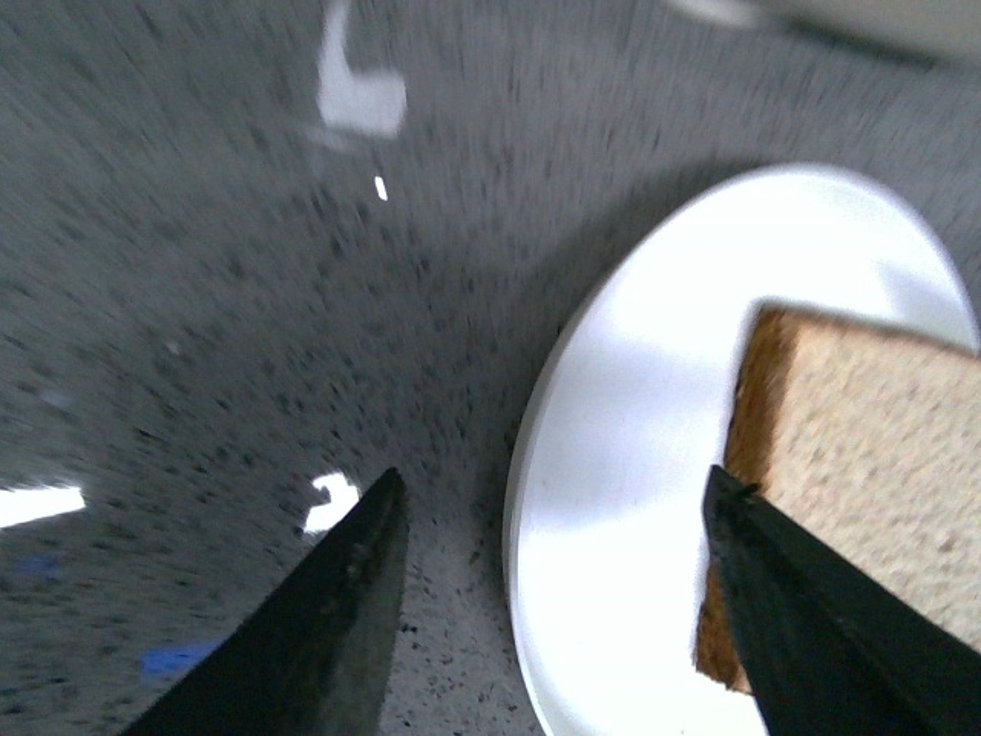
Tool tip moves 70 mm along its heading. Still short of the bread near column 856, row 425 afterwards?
no
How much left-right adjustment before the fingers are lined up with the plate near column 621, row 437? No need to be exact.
2 cm to the right to line up with the plate near column 621, row 437.
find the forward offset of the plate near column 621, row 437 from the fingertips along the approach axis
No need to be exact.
Around 5 cm to go.
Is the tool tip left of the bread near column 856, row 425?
yes
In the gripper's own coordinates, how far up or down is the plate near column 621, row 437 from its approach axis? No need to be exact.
The up/down offset of the plate near column 621, row 437 from the tool axis, in the gripper frame, is 2 cm down.
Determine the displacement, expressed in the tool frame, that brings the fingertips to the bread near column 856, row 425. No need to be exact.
In the end effector's own frame, reaching the bread near column 856, row 425 takes a move of 9 cm to the right, 3 cm down and 6 cm forward.
